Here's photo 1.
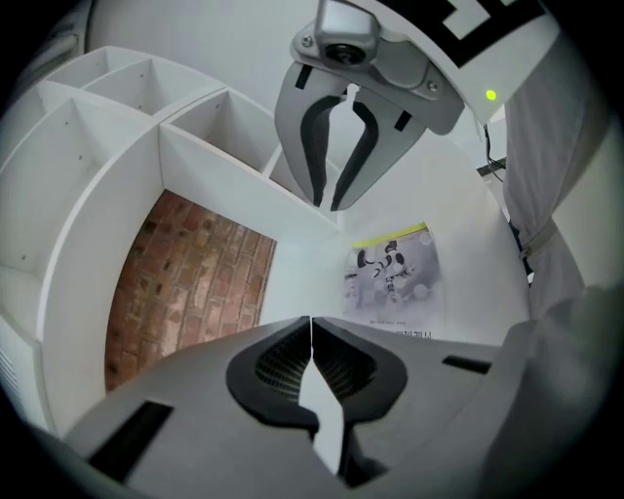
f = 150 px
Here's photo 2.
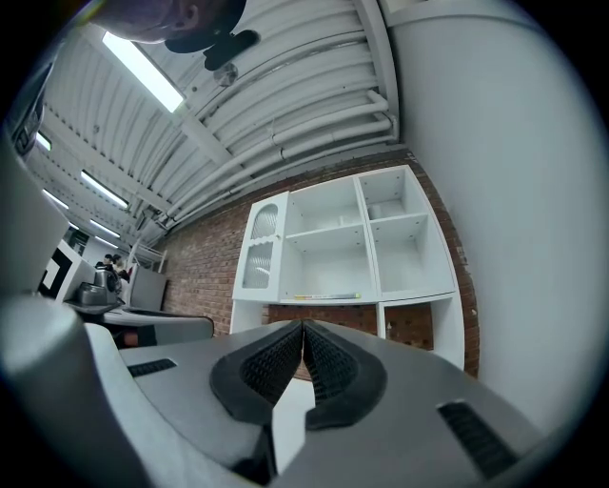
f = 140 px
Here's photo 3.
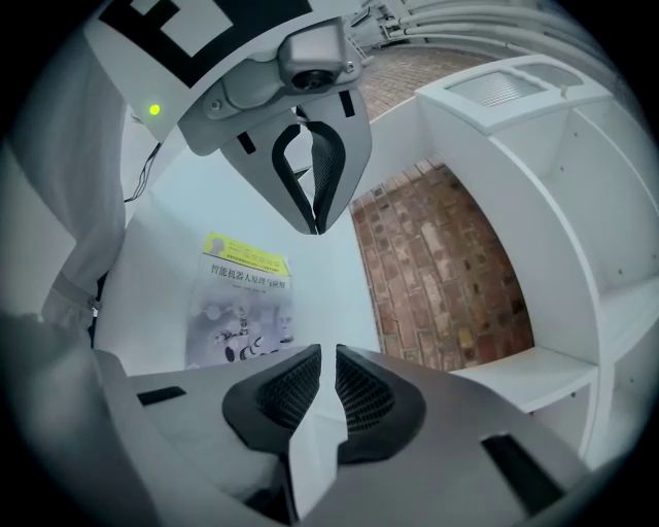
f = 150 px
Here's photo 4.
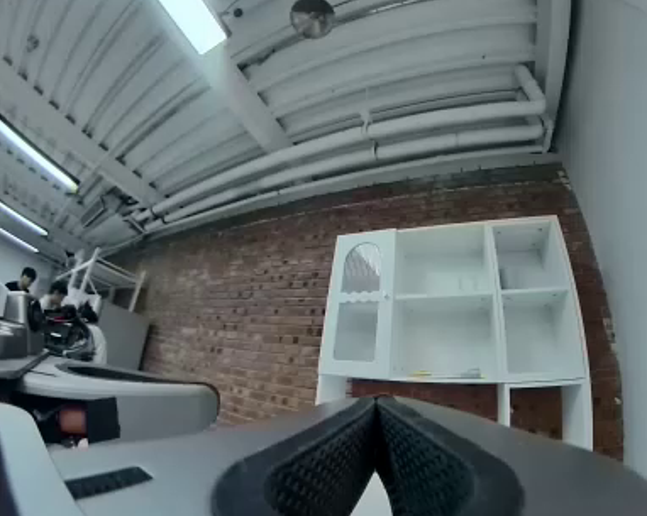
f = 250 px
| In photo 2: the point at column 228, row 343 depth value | 64 mm |
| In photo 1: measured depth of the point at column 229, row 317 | 438 mm |
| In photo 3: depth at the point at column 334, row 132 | 75 mm |
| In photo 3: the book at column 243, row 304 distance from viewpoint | 225 mm |
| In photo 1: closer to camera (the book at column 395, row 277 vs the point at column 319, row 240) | The book at column 395, row 277 |
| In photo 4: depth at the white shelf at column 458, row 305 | 984 mm |
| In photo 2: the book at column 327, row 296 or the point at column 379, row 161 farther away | The point at column 379, row 161 |
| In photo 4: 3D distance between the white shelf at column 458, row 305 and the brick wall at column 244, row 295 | 1471 mm |
